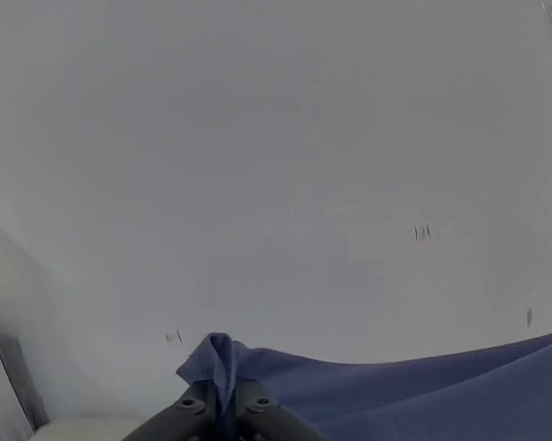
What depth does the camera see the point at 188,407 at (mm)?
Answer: 83 mm
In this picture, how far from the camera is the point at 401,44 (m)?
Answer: 0.687 m
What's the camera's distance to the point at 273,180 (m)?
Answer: 0.741 m
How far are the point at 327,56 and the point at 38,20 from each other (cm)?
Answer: 88.5 cm
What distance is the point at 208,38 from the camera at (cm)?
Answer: 71.3 cm
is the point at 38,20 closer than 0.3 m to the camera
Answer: No
